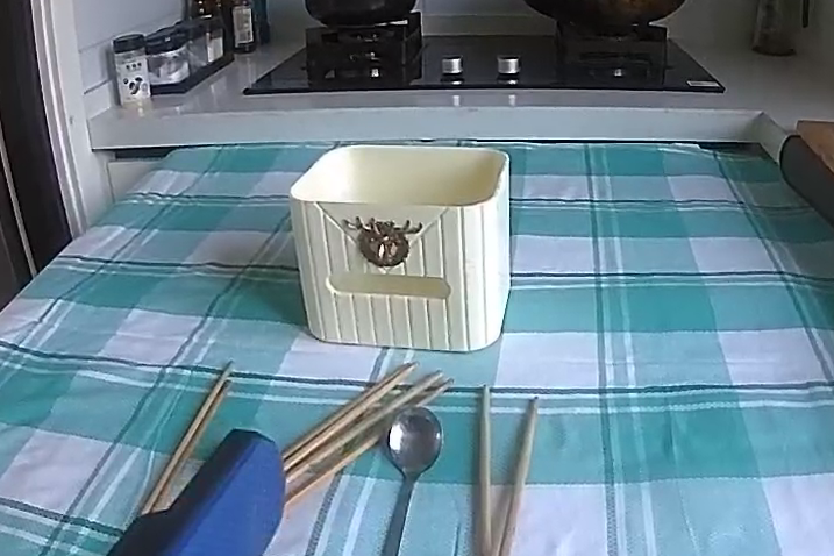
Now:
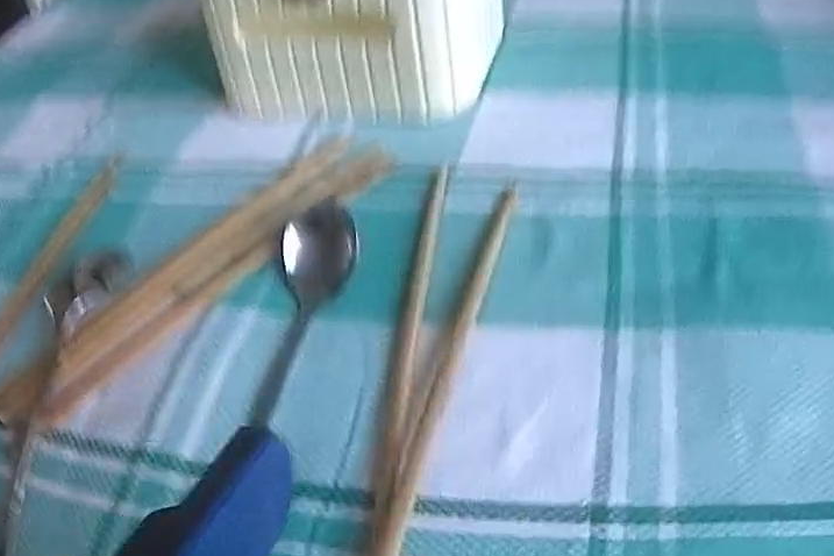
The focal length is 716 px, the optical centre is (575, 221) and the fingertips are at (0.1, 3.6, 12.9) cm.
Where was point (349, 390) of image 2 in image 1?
[450, 524]
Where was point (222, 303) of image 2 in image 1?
[347, 473]
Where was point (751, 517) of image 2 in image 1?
out of view
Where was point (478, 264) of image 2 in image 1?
[521, 447]
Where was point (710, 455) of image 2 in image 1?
[677, 551]
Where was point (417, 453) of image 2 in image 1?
out of view
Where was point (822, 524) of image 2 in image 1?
out of view
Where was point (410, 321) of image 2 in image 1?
[482, 483]
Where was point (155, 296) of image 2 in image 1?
[296, 467]
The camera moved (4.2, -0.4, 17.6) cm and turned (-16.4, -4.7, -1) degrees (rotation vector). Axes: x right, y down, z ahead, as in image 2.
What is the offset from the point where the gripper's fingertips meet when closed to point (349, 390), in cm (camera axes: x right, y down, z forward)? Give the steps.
In image 1: (450, 524)
Lens distortion: large, but it mostly cancels out here
With the camera's turn undone = (450, 524) rotated by (16.4, 4.7, 1) degrees = (514, 300)
Shift in x = 514 − 349 = 165 px
Pixels from centre = 514 − 575 = -61 px
Depth = (focal length × move right − pixels from centre × move ahead) / shift = (716 × 4.2 − (-61) × 17.6) / 165 = (3007.2 − (-1073.6)) / 165 = 4080.8 / 165 = 24.7 cm
Right of the camera ≈ -8.3 cm
Down from the camera ≈ 6.1 cm
Offset = (right, down, depth) − fingertips = (-8.3, 6.1, 24.7) − (0.1, 3.6, 12.9) = (-8.4, 2.5, 11.8) cm
Would closing now pinch that exact spot? no
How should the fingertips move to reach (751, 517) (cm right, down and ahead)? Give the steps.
In image 1: out of view, so can't triangulate
Depth ≈ 21.2 cm
Right of the camera ≈ 5.7 cm
Down from the camera ≈ 9.5 cm
Offset = (right, down, depth) − fingertips = (5.7, 9.5, 21.2) − (0.1, 3.6, 12.9) = (5.6, 5.9, 8.3) cm
Would closing now pinch that exact spot? no
